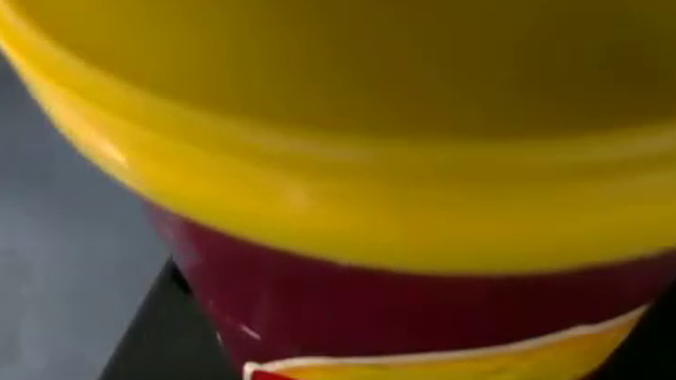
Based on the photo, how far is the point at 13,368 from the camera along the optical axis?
26.6 cm

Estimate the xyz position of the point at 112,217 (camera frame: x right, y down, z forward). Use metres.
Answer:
(-0.111, 0.013, 0.301)

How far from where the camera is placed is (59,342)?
270 millimetres

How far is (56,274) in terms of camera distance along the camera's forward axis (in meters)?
0.29

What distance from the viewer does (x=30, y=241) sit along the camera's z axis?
300mm

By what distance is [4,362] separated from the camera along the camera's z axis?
0.879 ft

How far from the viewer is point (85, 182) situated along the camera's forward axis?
1.036 ft

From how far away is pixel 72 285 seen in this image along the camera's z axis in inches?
11.18

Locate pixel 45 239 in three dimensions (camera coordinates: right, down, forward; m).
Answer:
(-0.143, 0.024, 0.300)

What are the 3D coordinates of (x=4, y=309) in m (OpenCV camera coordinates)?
(-0.152, 0.054, 0.282)

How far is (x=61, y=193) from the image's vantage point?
313mm

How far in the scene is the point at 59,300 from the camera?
11.06 inches
